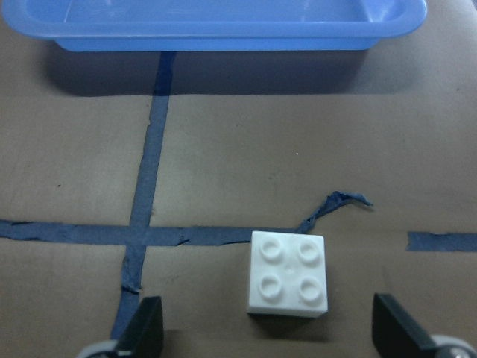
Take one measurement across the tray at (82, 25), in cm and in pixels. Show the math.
Physical span ~ 23.9 cm
Edge pixels: (10, 25), (419, 25)
Span in the image = 419 - 10 = 409 px
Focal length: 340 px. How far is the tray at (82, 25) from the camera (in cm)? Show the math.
Depth = focal length * physical span / span in the image = 340 * 23.9 / 409 = 19.9 cm
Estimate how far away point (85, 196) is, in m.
0.181
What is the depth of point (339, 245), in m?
0.172
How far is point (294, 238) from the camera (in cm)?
15.1
